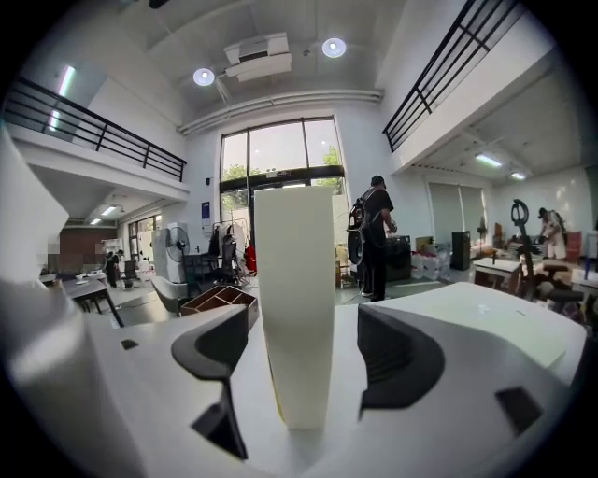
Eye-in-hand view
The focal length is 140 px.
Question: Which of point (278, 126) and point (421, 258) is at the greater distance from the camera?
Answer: point (278, 126)

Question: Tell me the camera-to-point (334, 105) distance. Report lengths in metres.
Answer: approximately 3.12 meters

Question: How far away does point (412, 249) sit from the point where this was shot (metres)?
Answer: approximately 2.93 meters

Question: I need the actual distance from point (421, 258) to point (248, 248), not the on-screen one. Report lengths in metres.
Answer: approximately 3.75 meters

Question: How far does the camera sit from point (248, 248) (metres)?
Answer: approximately 3.21 meters

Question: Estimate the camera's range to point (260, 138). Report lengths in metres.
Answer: approximately 3.62 meters

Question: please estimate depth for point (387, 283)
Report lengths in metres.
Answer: approximately 2.32 meters

